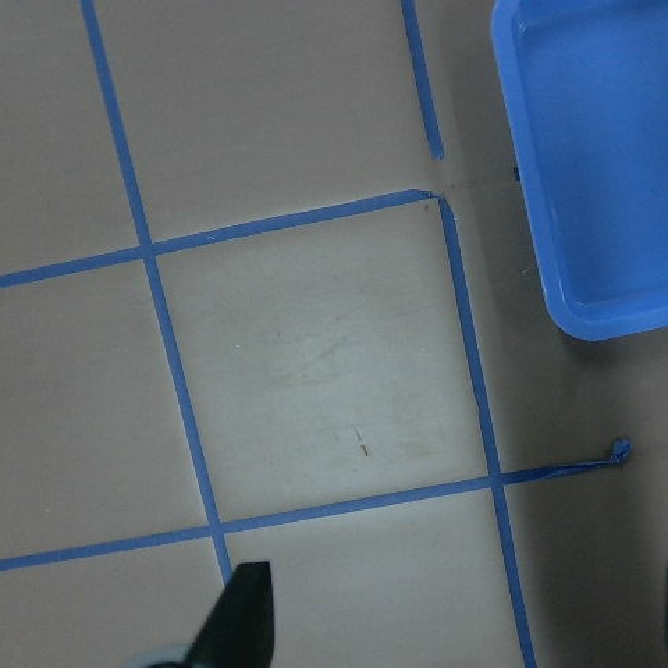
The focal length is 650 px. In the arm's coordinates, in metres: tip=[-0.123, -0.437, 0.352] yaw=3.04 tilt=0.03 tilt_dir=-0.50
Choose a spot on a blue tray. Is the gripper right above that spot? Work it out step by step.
Blue tray: at (621, 89)
Going straight down, the gripper lands at: (456, 363)
Gap right in the image ≈ 0.129 m
Gap up in the image ≈ 0.206 m
Image right, in the arm's axes = (cos(yaw), sin(yaw)) = (cos(3.04), sin(3.04)) = (-0.995, 0.101)
Image up, in the arm's axes = (-sin(yaw), cos(yaw)) = (-0.101, -0.995)
Move = gap right * image right + gap up * image up = 0.129 * (-0.995, 0.101) + 0.206 * (-0.101, -0.995) = (-0.149, -0.192) m
New position = tip + move = (-0.123, -0.437) + (-0.149, -0.192) = (-0.272, -0.629) m
Length of the move = sqrt((-0.149)^2 + (-0.192)^2) = 0.243 m
Lined up (within 0.02 m)? 0.243 >= 0.02, so no
